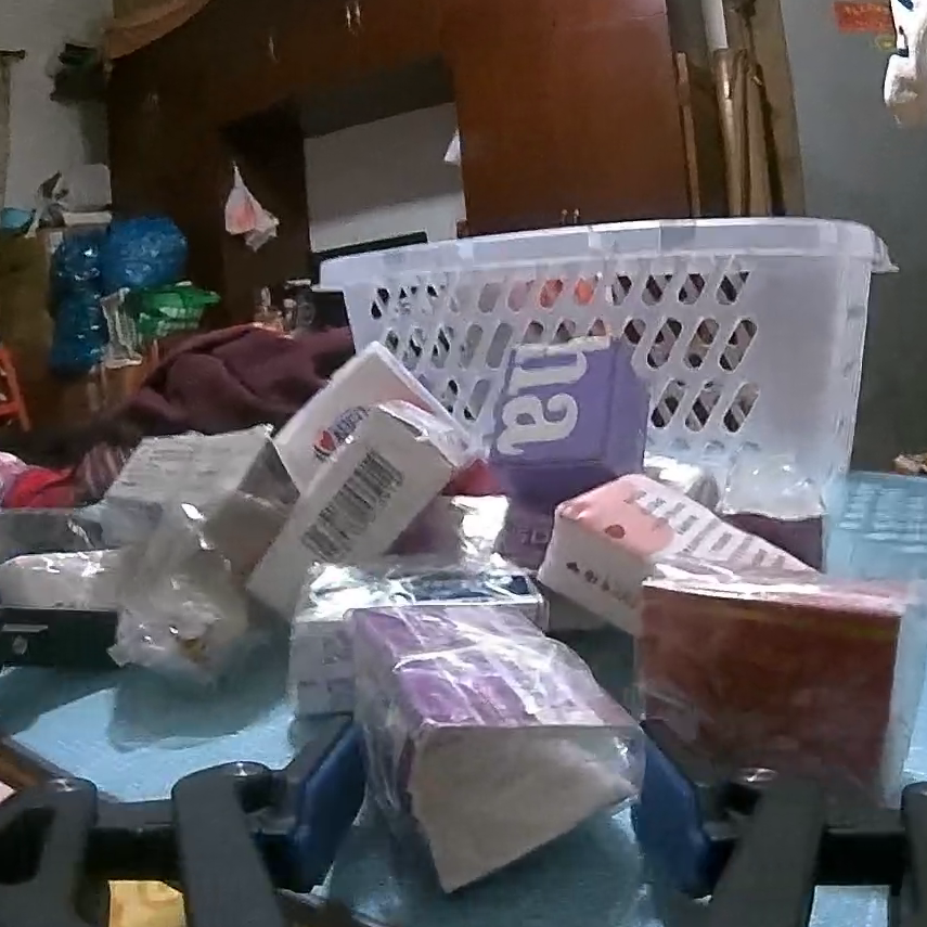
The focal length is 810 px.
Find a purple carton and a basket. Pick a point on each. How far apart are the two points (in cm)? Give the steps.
Purple carton: pixel (570, 409), depth: about 24.5 cm
Basket: pixel (745, 321), depth: about 30.7 cm
Gap in the image plane: about 9.1 cm
Depth gap = 30.7 - 24.5 = 6.2 cm
Distance = sqrt(gap in the image plane^2 + depth gap^2) = sqrt(9.1^2 + 6.2^2) = 11.0 cm
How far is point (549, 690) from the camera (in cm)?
13.0
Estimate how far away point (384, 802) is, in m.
0.129
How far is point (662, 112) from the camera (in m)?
2.204
